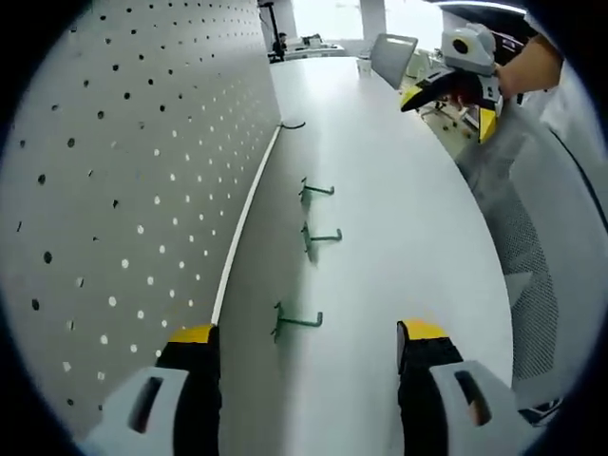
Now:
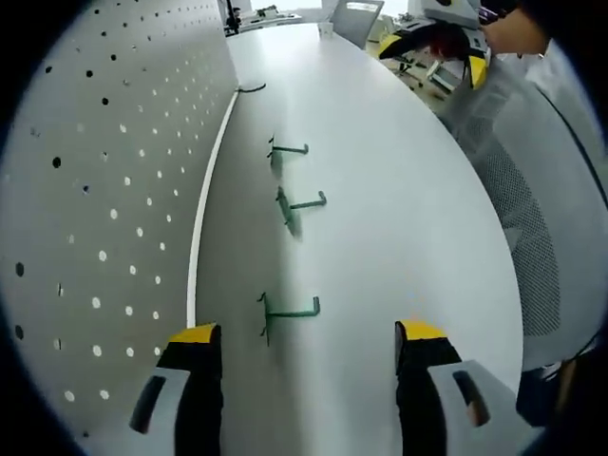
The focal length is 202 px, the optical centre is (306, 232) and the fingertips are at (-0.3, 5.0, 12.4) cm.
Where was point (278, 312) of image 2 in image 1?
[288, 318]
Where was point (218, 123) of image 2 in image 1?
[260, 157]
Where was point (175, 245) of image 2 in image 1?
[198, 265]
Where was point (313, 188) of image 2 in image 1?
[333, 225]
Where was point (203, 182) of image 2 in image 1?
[240, 215]
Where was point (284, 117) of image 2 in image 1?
[318, 158]
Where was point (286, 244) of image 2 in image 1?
[304, 268]
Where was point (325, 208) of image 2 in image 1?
[340, 243]
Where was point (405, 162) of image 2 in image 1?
[417, 209]
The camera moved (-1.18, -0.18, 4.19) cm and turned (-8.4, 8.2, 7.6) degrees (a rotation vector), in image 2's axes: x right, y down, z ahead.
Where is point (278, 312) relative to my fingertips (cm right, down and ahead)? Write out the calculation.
In image 1: (288, 318)
Lens distortion: too large to triangulate
Estimated depth ≈ 14.8 cm
Right of the camera ≈ -2.2 cm
Down from the camera ≈ 6.3 cm
Offset = (right, down, depth) − fingertips = (-2.2, 6.3, 14.8) − (-0.3, 5.0, 12.4) = (-1.9, 1.3, 2.4) cm
Would the fingertips close on that exact spot? no
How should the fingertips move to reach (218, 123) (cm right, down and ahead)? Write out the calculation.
In image 1: (260, 157)
Lens distortion: too large to triangulate
Estimated depth ≈ 23.5 cm
Right of the camera ≈ -12.4 cm
Down from the camera ≈ -15.5 cm
Offset = (right, down, depth) − fingertips = (-12.4, -15.5, 23.5) − (-0.3, 5.0, 12.4) = (-12.1, -20.5, 11.1) cm
Would the fingertips close on that exact spot? no
